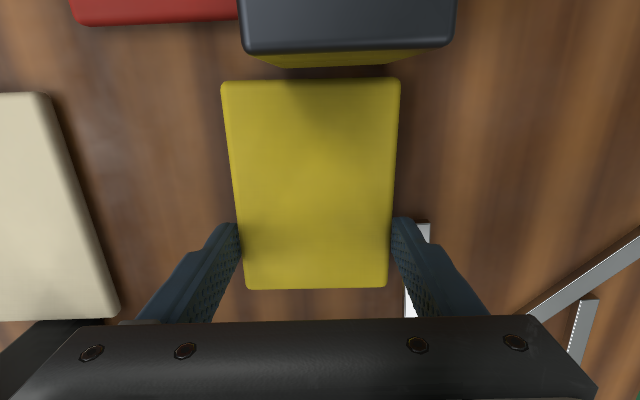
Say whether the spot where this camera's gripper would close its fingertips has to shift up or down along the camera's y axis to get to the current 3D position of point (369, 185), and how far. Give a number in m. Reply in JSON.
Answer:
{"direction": "up", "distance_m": 0.026}

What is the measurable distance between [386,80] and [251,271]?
116 mm

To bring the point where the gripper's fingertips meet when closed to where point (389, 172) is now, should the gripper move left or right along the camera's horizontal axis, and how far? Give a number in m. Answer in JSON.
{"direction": "right", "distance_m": 0.036}

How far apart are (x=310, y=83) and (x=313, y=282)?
4.01 inches

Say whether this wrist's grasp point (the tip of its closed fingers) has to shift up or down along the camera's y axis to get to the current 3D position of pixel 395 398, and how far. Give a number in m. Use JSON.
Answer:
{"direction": "down", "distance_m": 0.017}

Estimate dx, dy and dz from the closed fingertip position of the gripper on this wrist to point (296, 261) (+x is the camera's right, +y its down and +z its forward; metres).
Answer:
(-0.010, 0.013, 0.000)

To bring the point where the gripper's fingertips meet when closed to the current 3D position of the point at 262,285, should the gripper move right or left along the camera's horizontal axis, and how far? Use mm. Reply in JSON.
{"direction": "left", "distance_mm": 29}

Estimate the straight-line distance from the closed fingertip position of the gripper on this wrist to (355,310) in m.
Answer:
0.065

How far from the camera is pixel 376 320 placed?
0.239 ft

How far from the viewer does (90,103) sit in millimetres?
149

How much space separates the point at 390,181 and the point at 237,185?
74 millimetres

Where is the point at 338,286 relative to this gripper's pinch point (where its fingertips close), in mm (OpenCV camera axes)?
(13, 28, 6)

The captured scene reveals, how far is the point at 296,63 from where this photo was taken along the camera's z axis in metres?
0.109

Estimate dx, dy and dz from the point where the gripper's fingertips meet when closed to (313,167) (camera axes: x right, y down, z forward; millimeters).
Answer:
(-1, -35, -18)

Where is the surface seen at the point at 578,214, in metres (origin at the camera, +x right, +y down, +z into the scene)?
(0.144, 0.008, 0.171)

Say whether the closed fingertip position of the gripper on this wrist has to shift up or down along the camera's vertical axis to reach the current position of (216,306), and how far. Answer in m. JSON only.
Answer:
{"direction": "down", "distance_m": 0.024}

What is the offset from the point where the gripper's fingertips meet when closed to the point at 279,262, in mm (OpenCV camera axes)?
(-19, 14, 0)

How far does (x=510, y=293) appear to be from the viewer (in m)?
0.190

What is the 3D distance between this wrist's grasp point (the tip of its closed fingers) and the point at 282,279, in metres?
0.030

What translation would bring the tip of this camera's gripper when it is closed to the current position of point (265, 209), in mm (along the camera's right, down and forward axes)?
(-25, -15, -11)
